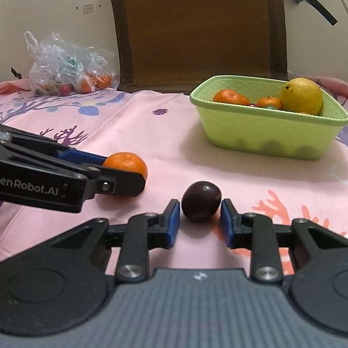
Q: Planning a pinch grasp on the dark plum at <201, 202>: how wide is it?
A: Approx. 2.2 centimeters.
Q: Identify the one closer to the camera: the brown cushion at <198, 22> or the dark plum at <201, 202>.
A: The dark plum.
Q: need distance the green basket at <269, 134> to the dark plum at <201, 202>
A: Approx. 11.2 centimeters.
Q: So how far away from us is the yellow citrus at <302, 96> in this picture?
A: Approx. 27.0 centimeters.
